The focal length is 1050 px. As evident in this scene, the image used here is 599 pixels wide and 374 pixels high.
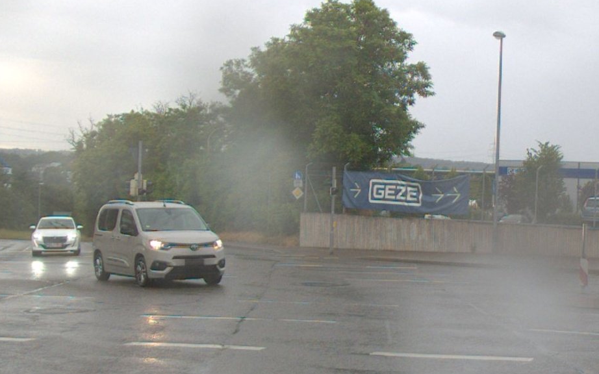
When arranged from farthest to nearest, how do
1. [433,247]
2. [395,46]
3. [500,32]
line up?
[395,46] > [433,247] > [500,32]

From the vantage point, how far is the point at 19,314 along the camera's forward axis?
55.2 ft

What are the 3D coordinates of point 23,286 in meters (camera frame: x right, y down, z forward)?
(-5.89, 2.05, 23.30)

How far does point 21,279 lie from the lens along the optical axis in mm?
25636

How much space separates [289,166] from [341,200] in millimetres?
3886

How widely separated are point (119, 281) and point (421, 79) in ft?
96.1

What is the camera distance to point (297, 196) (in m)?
47.8

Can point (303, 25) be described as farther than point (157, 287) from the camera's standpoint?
Yes

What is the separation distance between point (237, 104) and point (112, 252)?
42498 mm

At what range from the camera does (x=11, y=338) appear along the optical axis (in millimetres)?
13302

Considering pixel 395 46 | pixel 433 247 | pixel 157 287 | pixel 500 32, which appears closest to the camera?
pixel 157 287

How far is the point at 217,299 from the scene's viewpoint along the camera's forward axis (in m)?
19.3

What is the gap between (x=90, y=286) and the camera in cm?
2328

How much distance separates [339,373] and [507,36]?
30.2m

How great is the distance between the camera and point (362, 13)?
159 feet

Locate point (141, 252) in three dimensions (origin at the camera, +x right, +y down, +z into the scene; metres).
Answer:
(-3.37, 1.36, 22.98)

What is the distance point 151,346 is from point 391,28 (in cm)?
3844

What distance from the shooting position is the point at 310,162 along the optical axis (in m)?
53.6

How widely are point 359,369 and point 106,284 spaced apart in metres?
14.1

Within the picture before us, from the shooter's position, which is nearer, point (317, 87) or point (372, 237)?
point (372, 237)

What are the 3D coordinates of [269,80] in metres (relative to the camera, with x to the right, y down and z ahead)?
(-1.43, -5.06, 52.70)

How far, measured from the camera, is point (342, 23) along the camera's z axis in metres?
48.9

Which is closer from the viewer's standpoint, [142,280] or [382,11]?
[142,280]
